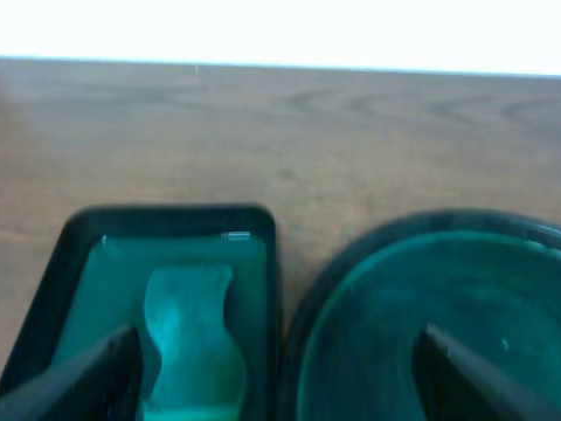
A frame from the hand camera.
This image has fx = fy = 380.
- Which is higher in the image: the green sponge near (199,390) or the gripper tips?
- In the image, the gripper tips appear higher than the green sponge near (199,390).
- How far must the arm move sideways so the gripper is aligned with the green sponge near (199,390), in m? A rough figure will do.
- Looks like 0.05 meters to the left.
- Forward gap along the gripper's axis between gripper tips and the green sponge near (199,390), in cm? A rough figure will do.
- Still 11 centimeters.
